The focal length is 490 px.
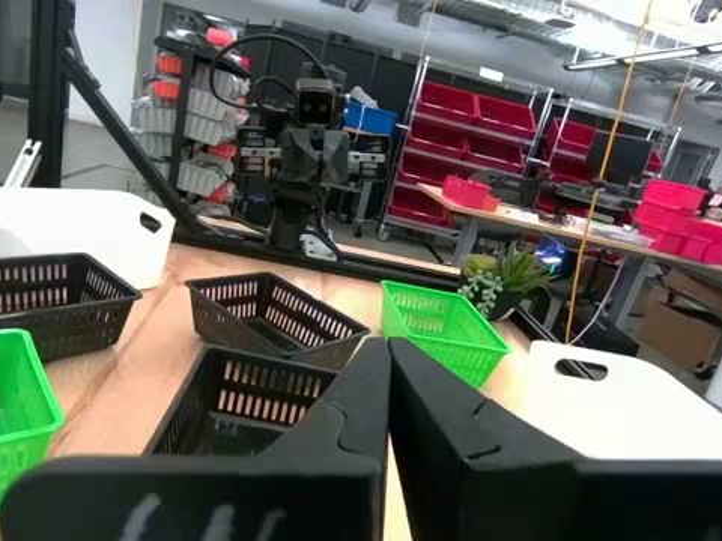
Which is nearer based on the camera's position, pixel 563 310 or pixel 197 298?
pixel 197 298

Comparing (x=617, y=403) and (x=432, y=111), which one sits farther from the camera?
(x=432, y=111)

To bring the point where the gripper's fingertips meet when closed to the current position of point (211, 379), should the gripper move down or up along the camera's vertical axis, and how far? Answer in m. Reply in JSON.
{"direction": "down", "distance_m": 0.059}

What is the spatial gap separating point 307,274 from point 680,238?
262.4 centimetres

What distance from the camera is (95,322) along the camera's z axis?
38.1cm

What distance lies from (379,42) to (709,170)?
3241 mm

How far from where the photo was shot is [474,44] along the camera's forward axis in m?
4.407

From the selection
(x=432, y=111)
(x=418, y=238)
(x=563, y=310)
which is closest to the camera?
(x=563, y=310)

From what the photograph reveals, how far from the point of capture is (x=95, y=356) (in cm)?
39.1

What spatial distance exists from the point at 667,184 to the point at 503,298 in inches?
98.39

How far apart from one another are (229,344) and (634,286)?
3160 mm

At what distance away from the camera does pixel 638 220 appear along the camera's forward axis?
280.9 centimetres

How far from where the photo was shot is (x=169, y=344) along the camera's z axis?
43.8 centimetres

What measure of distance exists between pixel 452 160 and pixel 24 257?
12.976 feet

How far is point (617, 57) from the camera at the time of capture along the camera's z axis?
443.4cm

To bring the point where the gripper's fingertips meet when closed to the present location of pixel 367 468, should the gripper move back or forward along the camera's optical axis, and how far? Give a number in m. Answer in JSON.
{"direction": "back", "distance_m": 0.074}

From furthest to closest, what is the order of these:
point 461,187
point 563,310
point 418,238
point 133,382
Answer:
point 418,238 > point 563,310 > point 461,187 > point 133,382

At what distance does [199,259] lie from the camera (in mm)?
667

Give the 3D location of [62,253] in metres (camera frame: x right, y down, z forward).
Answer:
(-0.278, -0.016, 0.439)

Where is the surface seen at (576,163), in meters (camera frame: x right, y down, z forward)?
(1.882, -0.940, 4.344)

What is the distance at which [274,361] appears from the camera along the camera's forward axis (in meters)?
0.359

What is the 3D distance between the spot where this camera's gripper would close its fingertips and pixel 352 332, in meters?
0.353

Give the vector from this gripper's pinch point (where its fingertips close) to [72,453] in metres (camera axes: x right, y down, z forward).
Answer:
(-0.184, 0.094, 0.181)

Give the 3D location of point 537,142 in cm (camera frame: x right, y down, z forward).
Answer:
(158.0, -115.3, 444.6)

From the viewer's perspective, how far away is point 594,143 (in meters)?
3.922

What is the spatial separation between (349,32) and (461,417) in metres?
4.600
